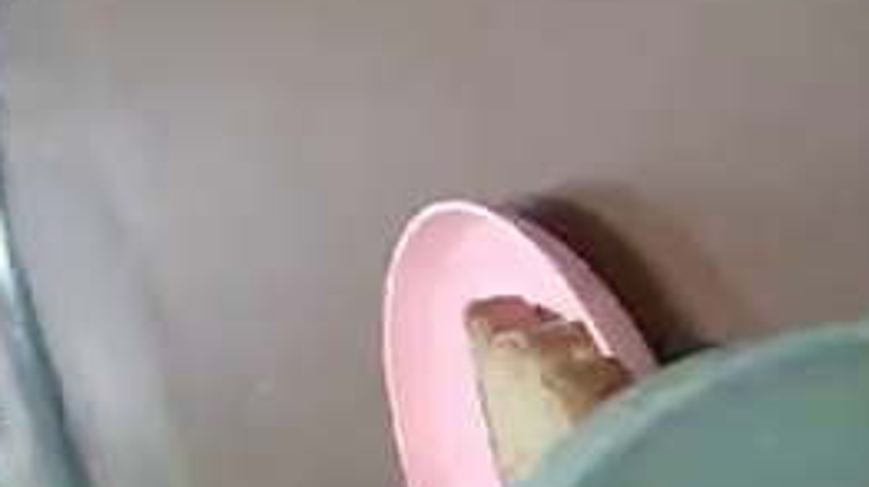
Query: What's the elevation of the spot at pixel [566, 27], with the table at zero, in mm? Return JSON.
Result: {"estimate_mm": 0}
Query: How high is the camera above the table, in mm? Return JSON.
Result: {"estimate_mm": 201}
